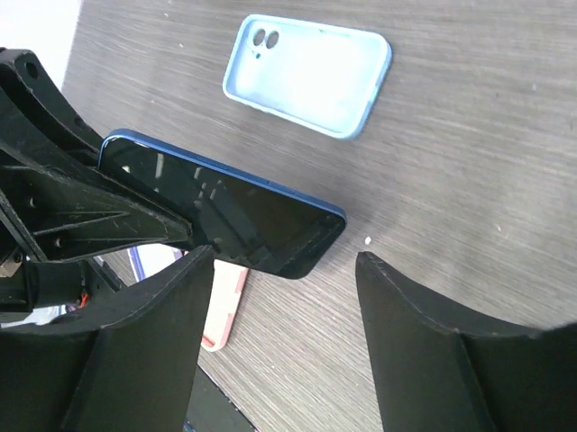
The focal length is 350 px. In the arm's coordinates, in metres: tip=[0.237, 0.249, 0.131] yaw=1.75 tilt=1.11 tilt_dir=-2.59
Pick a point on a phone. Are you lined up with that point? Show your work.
Phone: at (265, 227)
Going straight down, the gripper lands at: (384, 258)
Gap right in the picture ≈ -0.050 m
Gap up in the picture ≈ 0.018 m
Picture right, in the arm's axes = (cos(yaw), sin(yaw)) = (cos(1.75), sin(1.75)) = (-0.178, 0.984)
Picture up, in the arm's axes = (-sin(yaw), cos(yaw)) = (-0.984, -0.178)
Move = gap right * picture right + gap up * picture up = -0.050 * (-0.178, 0.984) + 0.018 * (-0.984, -0.178) = (-0.009, -0.052) m
Goal = tip + move = (0.237, 0.249) + (-0.009, -0.052) = (0.228, 0.197) m
Distance to move = sqrt((-0.009)^2 + (-0.052)^2) = 0.053 m
Lined up (within 0.02 m)? 0.053 >= 0.02, so no
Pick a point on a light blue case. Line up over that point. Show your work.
Light blue case: at (317, 80)
Going straight down, the gripper lands at: (384, 258)
Gap right in the picture ≈ -0.050 m
Gap up in the picture ≈ 0.140 m
Picture right, in the arm's axes = (cos(yaw), sin(yaw)) = (cos(1.75), sin(1.75)) = (-0.178, 0.984)
Picture up, in the arm's axes = (-sin(yaw), cos(yaw)) = (-0.984, -0.178)
Move = gap right * picture right + gap up * picture up = -0.050 * (-0.178, 0.984) + 0.140 * (-0.984, -0.178) = (-0.129, -0.074) m
Goal = tip + move = (0.237, 0.249) + (-0.129, -0.074) = (0.108, 0.175) m
Distance to move = sqrt((-0.129)^2 + (-0.074)^2) = 0.149 m
Lined up already (within 0.02 m)? 0.149 >= 0.02, so no
